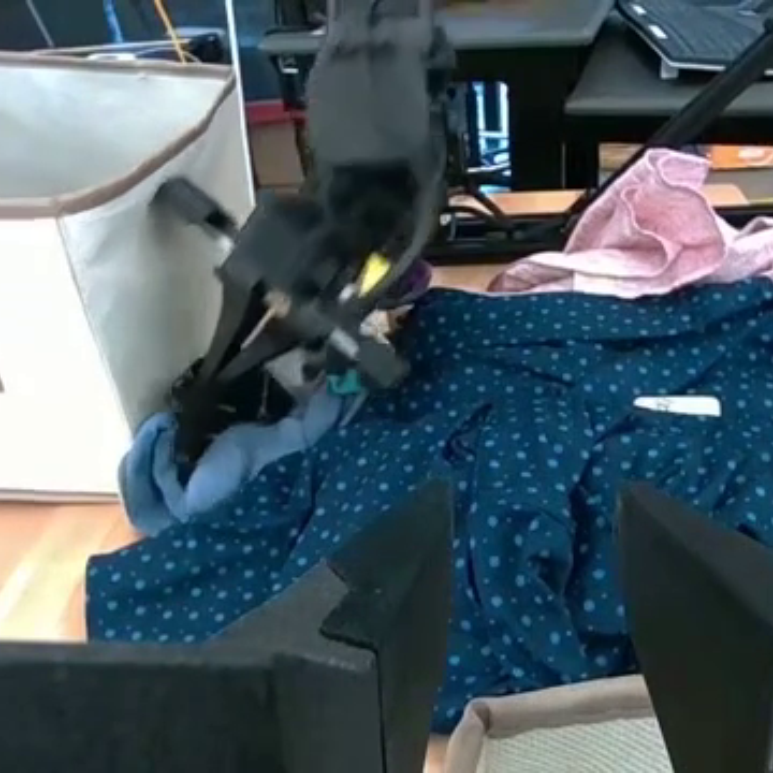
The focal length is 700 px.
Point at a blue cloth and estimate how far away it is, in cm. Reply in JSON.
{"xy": [162, 503], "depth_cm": 42.3}
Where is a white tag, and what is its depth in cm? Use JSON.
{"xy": [677, 404], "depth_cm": 41.5}
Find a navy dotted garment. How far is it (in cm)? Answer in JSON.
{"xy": [512, 417], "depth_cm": 38.7}
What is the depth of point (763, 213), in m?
0.677
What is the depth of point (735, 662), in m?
0.065
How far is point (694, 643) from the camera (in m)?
0.074
